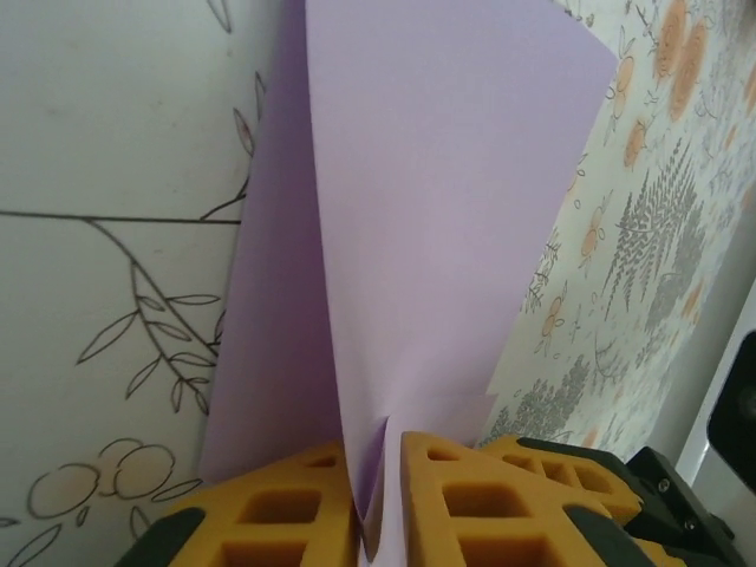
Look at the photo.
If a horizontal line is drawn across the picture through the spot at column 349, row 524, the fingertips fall above it.
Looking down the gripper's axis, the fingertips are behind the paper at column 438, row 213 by 29 mm.
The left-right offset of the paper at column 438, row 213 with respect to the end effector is 12 mm to the right.
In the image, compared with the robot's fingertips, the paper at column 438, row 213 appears higher.
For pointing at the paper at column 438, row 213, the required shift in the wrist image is up.
